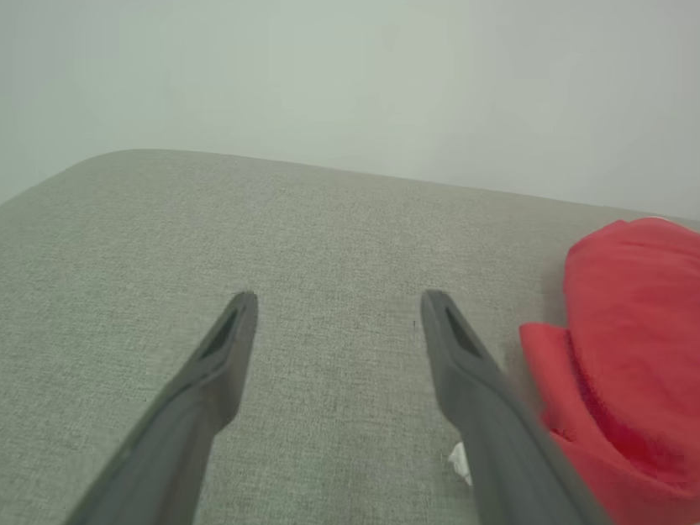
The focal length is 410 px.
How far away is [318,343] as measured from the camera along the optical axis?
230mm

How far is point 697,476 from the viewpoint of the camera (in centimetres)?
15.3

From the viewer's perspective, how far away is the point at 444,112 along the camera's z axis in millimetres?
605

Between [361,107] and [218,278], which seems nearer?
[218,278]

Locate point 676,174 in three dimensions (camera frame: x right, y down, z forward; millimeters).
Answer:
(496, -134, 623)

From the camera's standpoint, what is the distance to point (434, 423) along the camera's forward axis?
7.79 inches

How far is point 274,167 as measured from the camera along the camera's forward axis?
455 mm

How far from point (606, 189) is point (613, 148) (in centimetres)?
6.3

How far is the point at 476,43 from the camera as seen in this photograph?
562mm

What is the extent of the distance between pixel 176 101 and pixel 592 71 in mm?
594

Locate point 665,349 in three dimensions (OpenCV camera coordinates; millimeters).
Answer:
(157, 43, 198)

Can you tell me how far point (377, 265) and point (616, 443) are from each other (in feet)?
0.57

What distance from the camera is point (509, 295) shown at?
281 mm

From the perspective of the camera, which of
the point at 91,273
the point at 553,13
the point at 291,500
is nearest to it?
the point at 291,500

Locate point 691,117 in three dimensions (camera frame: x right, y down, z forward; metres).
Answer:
(0.486, -0.207, 0.585)

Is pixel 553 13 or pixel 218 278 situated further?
pixel 553 13

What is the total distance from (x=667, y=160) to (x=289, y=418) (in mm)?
698

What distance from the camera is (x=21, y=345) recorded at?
210 mm

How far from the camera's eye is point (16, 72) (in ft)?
2.00

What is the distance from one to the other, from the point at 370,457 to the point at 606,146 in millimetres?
624

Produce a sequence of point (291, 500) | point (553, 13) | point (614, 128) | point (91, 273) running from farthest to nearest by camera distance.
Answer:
point (614, 128) → point (553, 13) → point (91, 273) → point (291, 500)

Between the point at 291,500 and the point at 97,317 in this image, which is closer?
the point at 291,500

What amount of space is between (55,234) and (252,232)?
15.0cm
